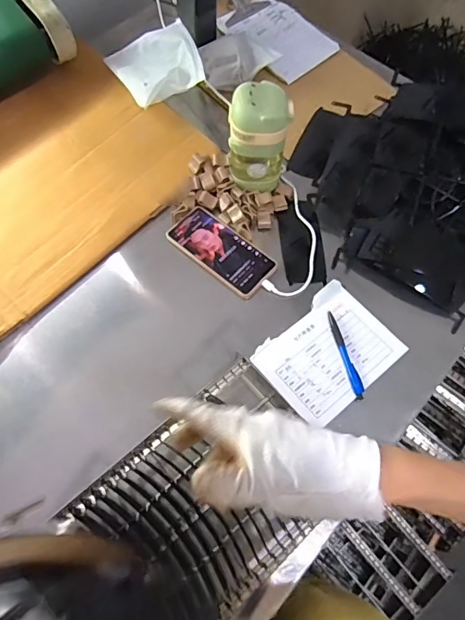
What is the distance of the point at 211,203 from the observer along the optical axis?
0.697 m

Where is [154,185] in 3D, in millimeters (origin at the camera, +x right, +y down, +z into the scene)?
(-122, -196, 713)

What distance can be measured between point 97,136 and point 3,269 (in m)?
0.266

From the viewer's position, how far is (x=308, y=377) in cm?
58.6

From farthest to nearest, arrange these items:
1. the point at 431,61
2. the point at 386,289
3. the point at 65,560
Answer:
1. the point at 431,61
2. the point at 386,289
3. the point at 65,560

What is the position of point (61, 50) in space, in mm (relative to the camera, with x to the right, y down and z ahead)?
(-275, -419, 734)

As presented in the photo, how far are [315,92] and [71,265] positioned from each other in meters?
0.540

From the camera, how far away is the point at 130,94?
753mm

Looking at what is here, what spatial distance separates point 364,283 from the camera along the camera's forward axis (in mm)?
666

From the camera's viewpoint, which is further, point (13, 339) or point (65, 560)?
point (13, 339)

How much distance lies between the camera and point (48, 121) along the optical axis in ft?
2.425

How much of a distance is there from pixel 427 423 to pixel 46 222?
2.333 feet

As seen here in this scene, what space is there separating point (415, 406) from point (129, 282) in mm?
426

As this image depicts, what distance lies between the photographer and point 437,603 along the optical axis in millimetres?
1180

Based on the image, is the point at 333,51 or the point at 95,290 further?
the point at 333,51

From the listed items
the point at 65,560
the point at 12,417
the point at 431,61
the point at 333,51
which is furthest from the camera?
the point at 431,61

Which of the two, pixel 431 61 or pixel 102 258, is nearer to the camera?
pixel 102 258

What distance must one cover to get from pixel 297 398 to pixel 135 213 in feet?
1.222

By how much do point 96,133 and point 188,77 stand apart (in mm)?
178

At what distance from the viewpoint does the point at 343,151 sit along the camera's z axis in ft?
2.559

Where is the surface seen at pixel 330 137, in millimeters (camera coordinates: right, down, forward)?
(173, -303, 791)

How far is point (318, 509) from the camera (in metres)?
0.269

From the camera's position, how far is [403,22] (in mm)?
1779
